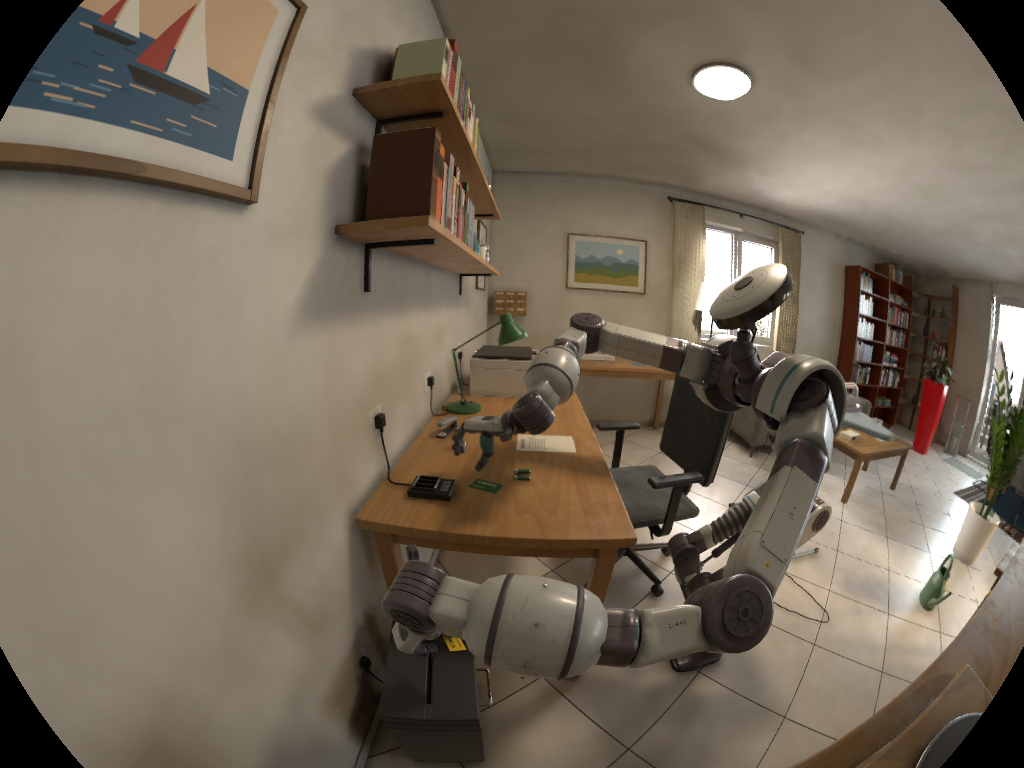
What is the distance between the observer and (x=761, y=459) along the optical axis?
261.4cm

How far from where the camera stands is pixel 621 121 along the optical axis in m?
1.794

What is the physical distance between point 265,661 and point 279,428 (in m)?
0.437

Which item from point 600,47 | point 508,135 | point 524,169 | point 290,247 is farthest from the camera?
point 524,169

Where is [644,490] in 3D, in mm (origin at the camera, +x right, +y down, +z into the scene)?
(588, 473, 1414)

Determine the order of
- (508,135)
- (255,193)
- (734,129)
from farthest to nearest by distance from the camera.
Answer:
(508,135), (734,129), (255,193)

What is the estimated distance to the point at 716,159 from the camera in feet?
6.693

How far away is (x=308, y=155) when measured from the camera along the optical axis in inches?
18.85

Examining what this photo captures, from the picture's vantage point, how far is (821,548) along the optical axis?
53.08 inches

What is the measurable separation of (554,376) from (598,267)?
8.586ft

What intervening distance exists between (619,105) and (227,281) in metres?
2.271

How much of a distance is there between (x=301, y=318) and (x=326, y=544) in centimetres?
48.7

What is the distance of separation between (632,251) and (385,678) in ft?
11.551

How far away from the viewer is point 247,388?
1.401 feet

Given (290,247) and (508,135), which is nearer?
(290,247)

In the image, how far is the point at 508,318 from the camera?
147.6 centimetres

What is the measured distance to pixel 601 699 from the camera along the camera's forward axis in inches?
32.27

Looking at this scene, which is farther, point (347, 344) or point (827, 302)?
point (827, 302)

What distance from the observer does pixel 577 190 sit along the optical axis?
297.5 centimetres

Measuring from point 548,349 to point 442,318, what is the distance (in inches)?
33.08

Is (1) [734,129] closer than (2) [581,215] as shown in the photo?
Yes

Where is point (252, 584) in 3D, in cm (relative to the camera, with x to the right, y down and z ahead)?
(-42.3, 32.7, 38.6)

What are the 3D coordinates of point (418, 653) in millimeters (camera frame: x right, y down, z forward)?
(-176, 507, 498)
